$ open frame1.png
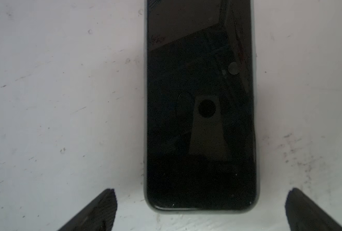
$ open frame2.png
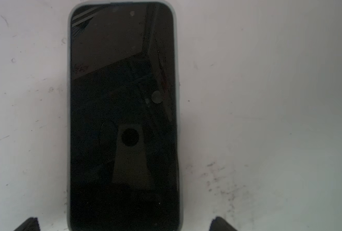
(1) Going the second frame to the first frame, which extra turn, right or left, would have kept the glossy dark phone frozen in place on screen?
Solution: right
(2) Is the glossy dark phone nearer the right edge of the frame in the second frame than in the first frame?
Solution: no
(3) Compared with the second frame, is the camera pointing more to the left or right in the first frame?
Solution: left
